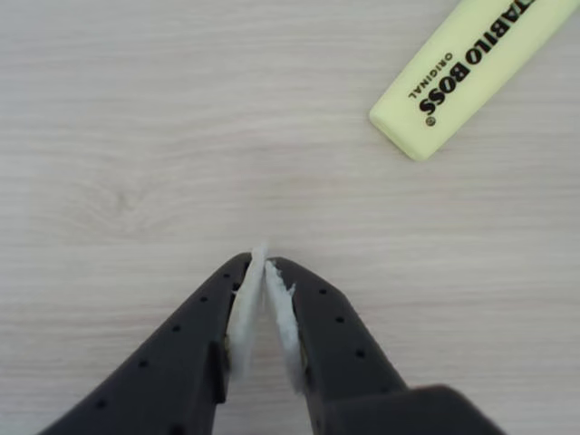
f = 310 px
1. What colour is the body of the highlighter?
Pale yellow
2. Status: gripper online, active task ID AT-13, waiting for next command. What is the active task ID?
AT-13
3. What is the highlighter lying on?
The highlighter is lying on a pale wood-look surface.
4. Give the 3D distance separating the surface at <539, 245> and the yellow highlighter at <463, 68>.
0.071 m.
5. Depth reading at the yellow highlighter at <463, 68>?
0.107 m.
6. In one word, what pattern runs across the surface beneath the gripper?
Woodgrain
